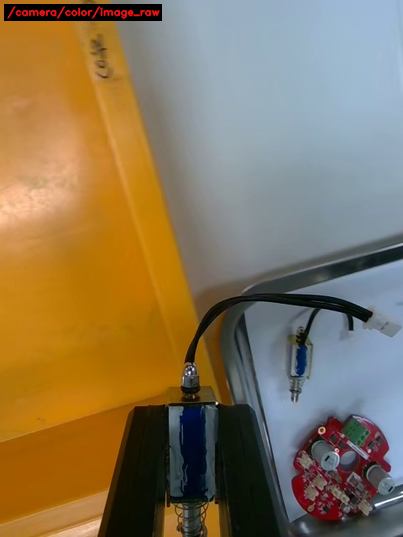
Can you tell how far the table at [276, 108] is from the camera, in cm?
21.5 centimetres
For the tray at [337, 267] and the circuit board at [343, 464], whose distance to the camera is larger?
The circuit board
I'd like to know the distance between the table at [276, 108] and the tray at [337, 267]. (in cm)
11.0 centimetres
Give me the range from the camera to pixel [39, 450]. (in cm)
22.5 centimetres
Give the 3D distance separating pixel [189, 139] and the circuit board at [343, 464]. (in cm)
28.9 centimetres
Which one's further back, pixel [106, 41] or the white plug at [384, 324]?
The white plug at [384, 324]
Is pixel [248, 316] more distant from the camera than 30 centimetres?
No
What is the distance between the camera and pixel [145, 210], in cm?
15.2 centimetres
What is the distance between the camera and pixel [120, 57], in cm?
13.6 centimetres
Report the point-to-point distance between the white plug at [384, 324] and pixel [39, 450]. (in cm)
26.8 centimetres
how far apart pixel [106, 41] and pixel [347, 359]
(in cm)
26.2 centimetres
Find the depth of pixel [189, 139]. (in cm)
21.2 centimetres
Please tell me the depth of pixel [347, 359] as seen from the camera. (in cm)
25.8 centimetres
